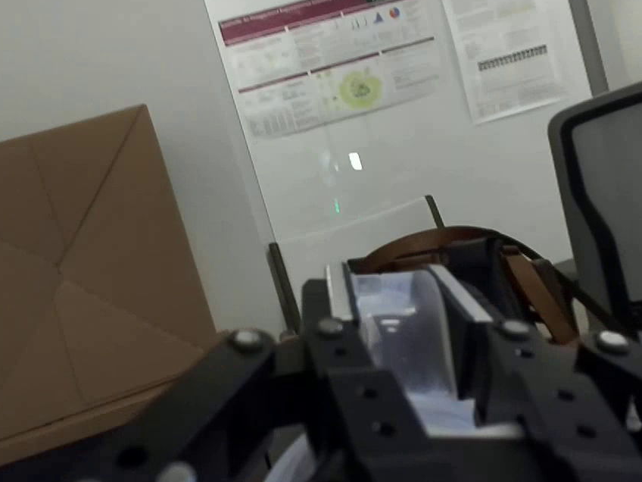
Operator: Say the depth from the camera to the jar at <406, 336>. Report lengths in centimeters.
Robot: 16 cm
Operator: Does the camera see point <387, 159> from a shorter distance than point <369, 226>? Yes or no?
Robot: No
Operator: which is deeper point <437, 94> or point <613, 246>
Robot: Point <437, 94>
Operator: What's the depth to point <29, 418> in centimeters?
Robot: 114 cm
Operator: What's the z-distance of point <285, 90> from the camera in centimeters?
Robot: 287 cm
